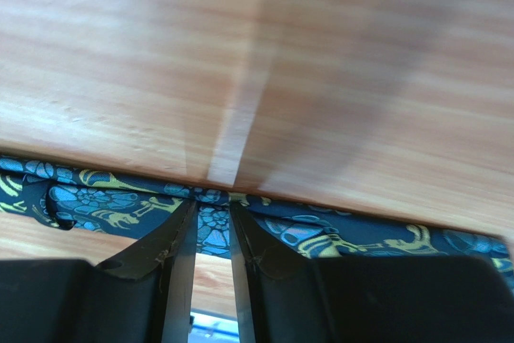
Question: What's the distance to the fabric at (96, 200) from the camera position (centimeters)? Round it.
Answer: Its depth is about 15 cm.

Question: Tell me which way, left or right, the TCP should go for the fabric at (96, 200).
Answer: For the fabric at (96, 200), it's left.

